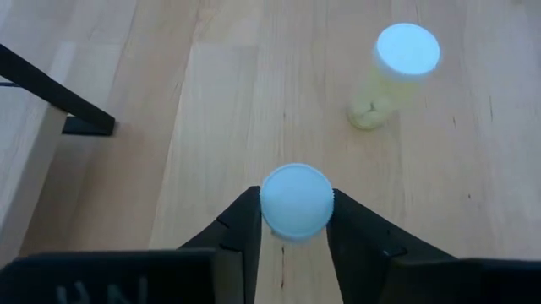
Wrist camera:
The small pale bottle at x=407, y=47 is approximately 2.3 centimetres in width.
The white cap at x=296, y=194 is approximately 2.5 centimetres in width.
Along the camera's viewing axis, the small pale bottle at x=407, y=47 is 11.3 centimetres out.
